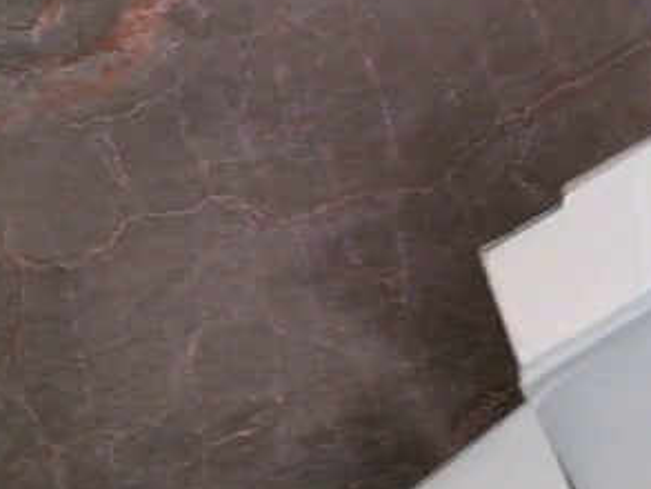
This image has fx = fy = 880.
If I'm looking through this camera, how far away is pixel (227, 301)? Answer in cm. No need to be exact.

17 centimetres

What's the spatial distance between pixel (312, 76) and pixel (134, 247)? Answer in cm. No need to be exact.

5 centimetres

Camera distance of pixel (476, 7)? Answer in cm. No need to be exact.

20 centimetres

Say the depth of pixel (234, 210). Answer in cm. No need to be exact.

18 centimetres

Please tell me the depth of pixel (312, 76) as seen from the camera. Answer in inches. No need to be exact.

7 inches

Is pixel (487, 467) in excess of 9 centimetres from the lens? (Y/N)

Y

